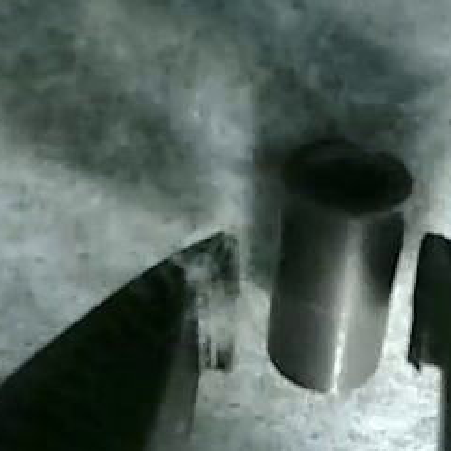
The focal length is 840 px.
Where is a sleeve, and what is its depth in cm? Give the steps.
Location: (336, 274)
Opposite edges: (314, 390), (354, 143)
Span in the image = √((354 - 314)² + (390 - 143)²) = 250 px
Physical span ≈ 3.5 cm
Distance from the camera = focal length × physical span / span in the image = 840 × 3.5 / 250 = 11.8 cm
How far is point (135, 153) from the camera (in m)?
0.12
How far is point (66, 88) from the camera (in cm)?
11.4
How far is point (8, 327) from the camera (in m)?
0.14
